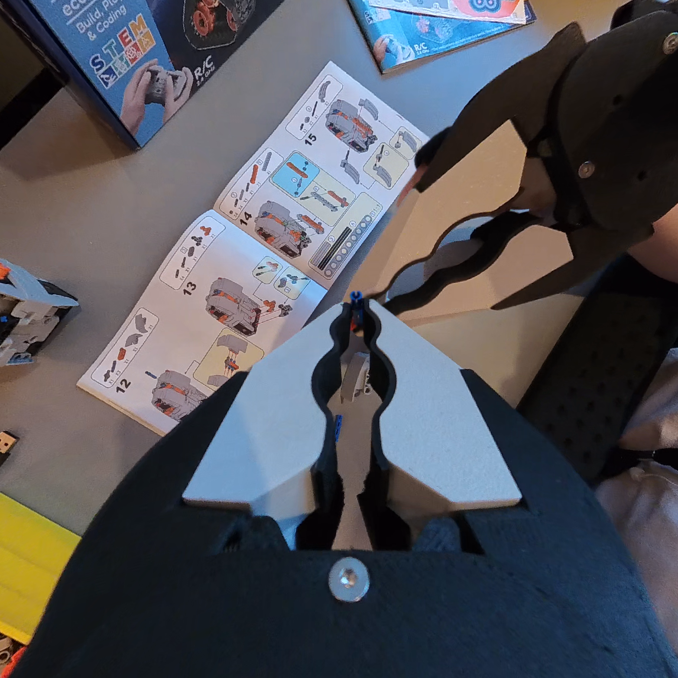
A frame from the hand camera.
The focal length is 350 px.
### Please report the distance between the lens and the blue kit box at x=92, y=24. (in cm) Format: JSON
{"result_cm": 20.9}

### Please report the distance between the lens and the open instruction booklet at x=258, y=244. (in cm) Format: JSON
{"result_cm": 31.3}

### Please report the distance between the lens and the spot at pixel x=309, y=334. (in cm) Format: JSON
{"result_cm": 11.2}

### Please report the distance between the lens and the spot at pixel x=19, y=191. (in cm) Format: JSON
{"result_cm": 30.1}

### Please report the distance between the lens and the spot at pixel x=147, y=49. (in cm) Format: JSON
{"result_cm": 24.9}

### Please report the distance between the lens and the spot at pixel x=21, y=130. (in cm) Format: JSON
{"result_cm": 30.3}

